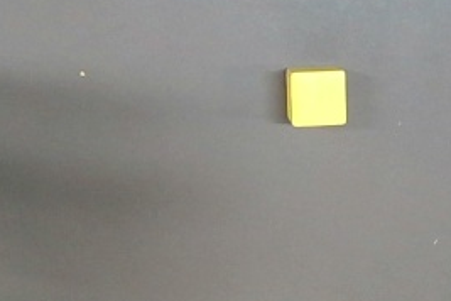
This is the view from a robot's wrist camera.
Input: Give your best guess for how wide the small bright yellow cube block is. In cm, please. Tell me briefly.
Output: Roughly 5.1 centimeters.
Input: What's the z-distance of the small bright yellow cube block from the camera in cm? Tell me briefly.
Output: I'd estimate 58.6 centimeters.
